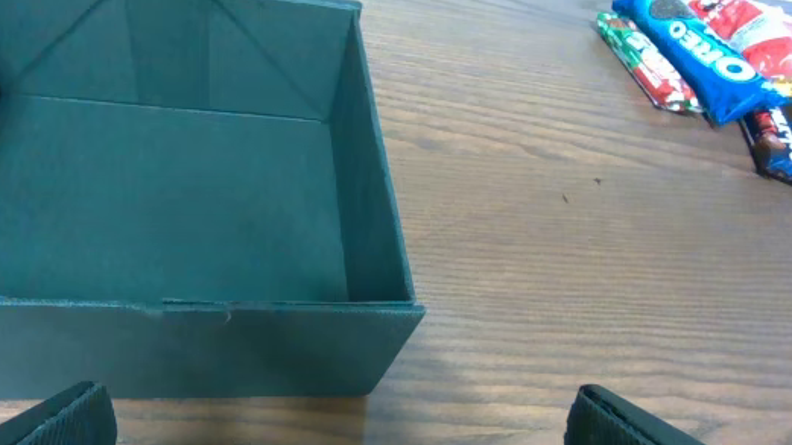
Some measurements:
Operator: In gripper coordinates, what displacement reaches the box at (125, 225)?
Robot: Left: 0.103m, down: 0.030m, forward: 0.149m
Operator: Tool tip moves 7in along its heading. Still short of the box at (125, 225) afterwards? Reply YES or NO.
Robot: NO
